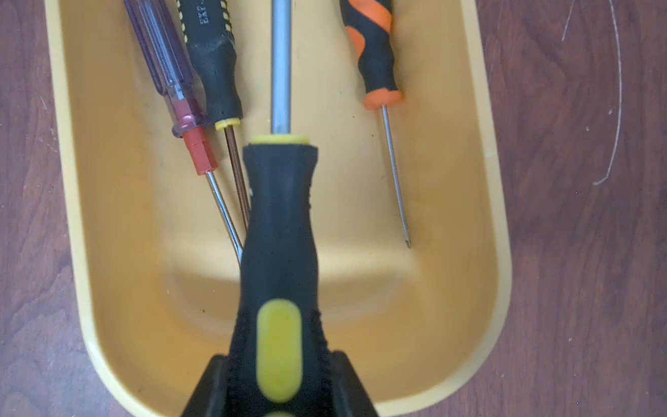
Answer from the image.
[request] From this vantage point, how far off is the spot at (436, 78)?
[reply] ~6.3 inches.
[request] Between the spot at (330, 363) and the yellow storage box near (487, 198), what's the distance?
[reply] ~3.7 inches.
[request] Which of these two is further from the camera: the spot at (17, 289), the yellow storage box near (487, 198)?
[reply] The spot at (17, 289).
